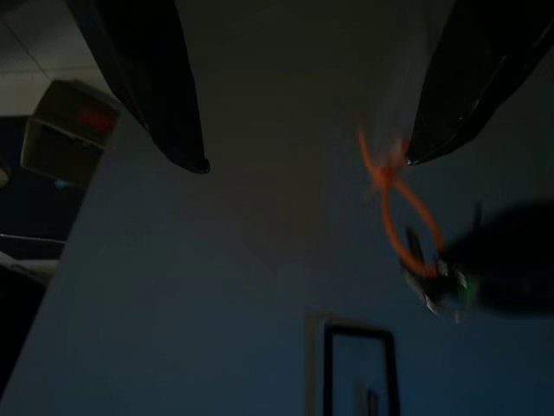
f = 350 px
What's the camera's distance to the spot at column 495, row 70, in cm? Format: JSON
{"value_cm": 6.9}

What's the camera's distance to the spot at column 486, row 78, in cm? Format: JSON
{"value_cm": 7.2}

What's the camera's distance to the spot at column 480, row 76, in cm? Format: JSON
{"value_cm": 7.2}

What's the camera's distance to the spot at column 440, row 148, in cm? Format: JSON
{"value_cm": 9.4}

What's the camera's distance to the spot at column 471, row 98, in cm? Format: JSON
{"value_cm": 7.7}

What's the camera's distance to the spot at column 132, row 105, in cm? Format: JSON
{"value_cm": 7.8}

